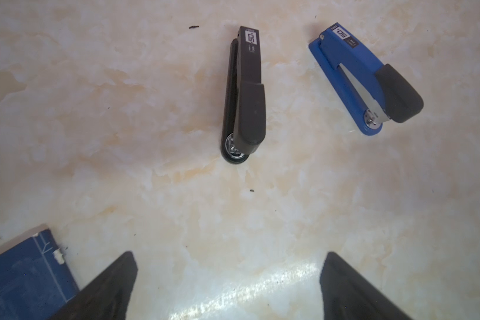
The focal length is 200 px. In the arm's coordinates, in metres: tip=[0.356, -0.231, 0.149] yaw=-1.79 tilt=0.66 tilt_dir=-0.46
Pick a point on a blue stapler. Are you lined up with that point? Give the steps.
Blue stapler: pixel (380, 98)
Going straight down, the gripper lands at: (204, 218)
Offset right in the picture ≈ 0.209 m
Offset up in the picture ≈ 0.132 m
Picture right, in the arm's axes = (cos(yaw), sin(yaw)) = (cos(-1.79), sin(-1.79)) = (-0.217, -0.976)
Picture up, in the arm's axes = (-sin(yaw), cos(yaw)) = (0.976, -0.217)
Move = offset right · picture right + offset up · picture up = 0.209 · (-0.217, -0.976) + 0.132 · (0.976, -0.217) = (0.083, -0.233) m
Target = tip + move = (0.356, -0.231) + (0.083, -0.233) = (0.439, -0.464) m
Length of the move = √(0.083² + (-0.233)²) = 0.247 m
Lined up (within 0.02 m)? 0.247 ≥ 0.02, so no
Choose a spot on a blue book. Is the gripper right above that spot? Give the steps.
Blue book: pixel (15, 291)
Going straight down, the gripper lands at: (204, 218)
Offset right in the picture ≈ -0.175 m
Offset up in the picture ≈ -0.054 m
Picture right, in the arm's axes = (cos(yaw), sin(yaw)) = (cos(-1.79), sin(-1.79)) = (-0.217, -0.976)
Picture up, in the arm's axes = (-sin(yaw), cos(yaw)) = (0.976, -0.217)
Move = offset right · picture right + offset up · picture up = -0.175 · (-0.217, -0.976) + (-0.054) · (0.976, -0.217) = (-0.015, 0.183) m
Target = tip + move = (0.356, -0.231) + (-0.015, 0.183) = (0.341, -0.048) m
Length of the move = √((-0.015)² + 0.183²) = 0.184 m
Lined up (within 0.02 m)? 0.184 ≥ 0.02, so no
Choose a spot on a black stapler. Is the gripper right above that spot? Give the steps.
Black stapler: pixel (244, 130)
Going straight down, the gripper lands at: (204, 218)
Offset right in the picture ≈ 0.029 m
Offset up in the picture ≈ 0.081 m
Picture right, in the arm's axes = (cos(yaw), sin(yaw)) = (cos(-1.79), sin(-1.79)) = (-0.217, -0.976)
Picture up, in the arm's axes = (-sin(yaw), cos(yaw)) = (0.976, -0.217)
Move = offset right · picture right + offset up · picture up = 0.029 · (-0.217, -0.976) + 0.081 · (0.976, -0.217) = (0.073, -0.046) m
Target = tip + move = (0.356, -0.231) + (0.073, -0.046) = (0.429, -0.277) m
Length of the move = √(0.073² + (-0.046)²) = 0.086 m
Lined up (within 0.02 m)? 0.086 ≥ 0.02, so no
